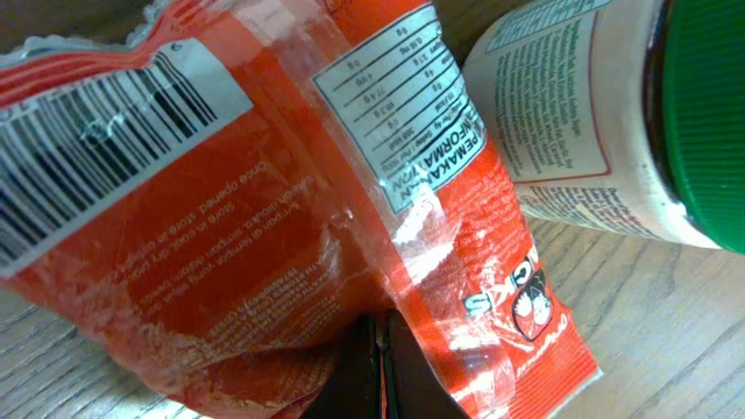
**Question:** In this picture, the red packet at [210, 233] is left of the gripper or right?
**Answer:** left

